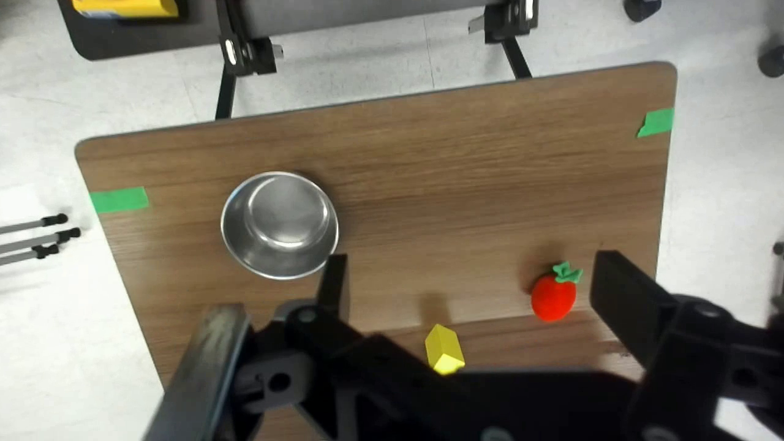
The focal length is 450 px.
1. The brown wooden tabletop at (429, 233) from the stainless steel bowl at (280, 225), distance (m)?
0.171
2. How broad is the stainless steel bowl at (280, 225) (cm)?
12.3
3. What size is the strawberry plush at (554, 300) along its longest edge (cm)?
7.1
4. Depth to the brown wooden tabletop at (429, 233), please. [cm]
52.5
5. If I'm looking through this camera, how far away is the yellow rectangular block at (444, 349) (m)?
0.520
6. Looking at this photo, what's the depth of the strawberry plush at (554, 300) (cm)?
52.3
